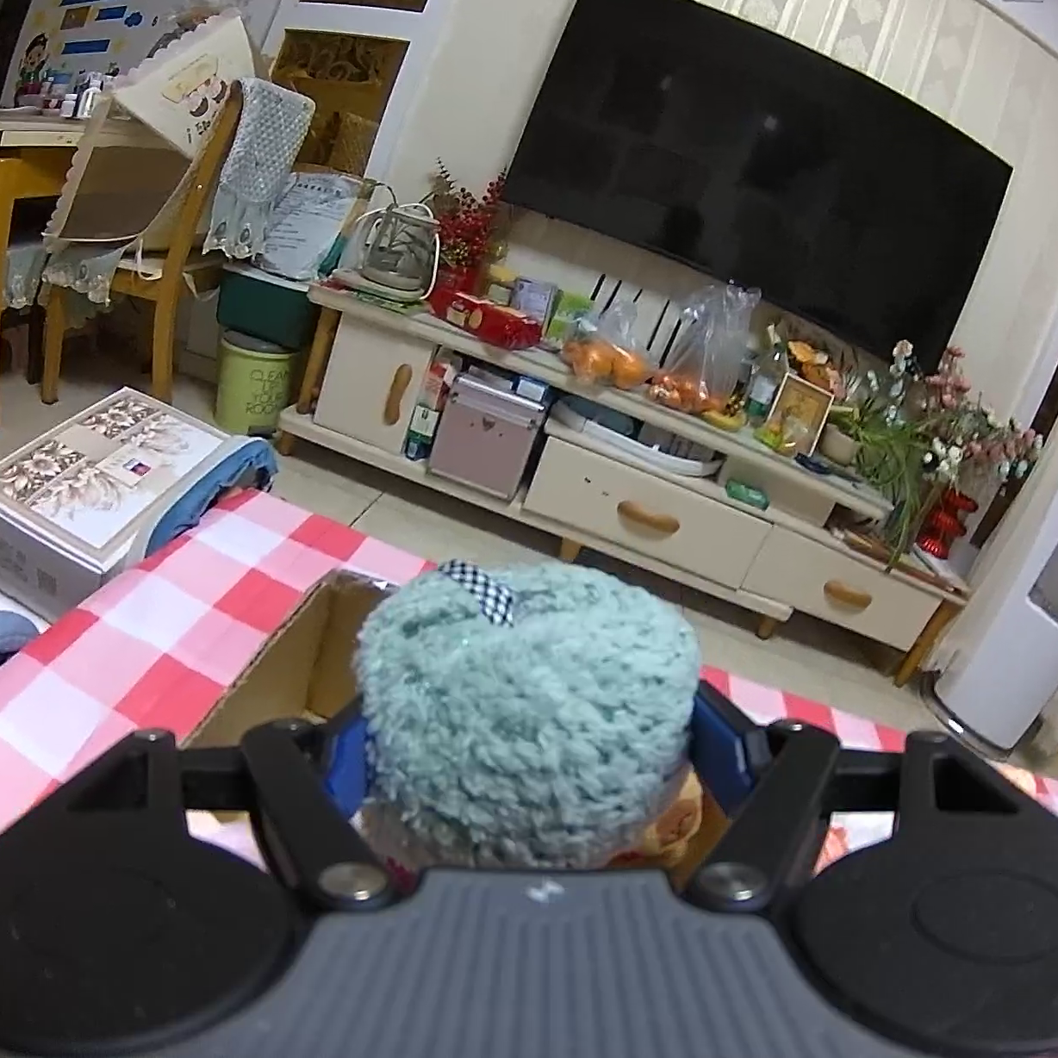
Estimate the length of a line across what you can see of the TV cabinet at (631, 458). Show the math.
Actual size: about 32.3 cm
Edges: (597, 549), (653, 404)
Size in pixels = sqrt((653 - 597)^2 + (549 - 404)^2) = 155 px
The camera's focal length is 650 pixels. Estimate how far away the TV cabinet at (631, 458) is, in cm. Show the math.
Depth = focal length * actual size / size in pixels = 650 * 32.3 / 155 = 135.5 cm
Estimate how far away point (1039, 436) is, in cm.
118.6
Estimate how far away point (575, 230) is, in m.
1.355
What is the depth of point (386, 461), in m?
1.332
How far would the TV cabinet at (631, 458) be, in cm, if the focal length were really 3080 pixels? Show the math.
Depth = focal length * actual size / size in pixels = 3080 * 32.3 / 155 = 641.8 cm
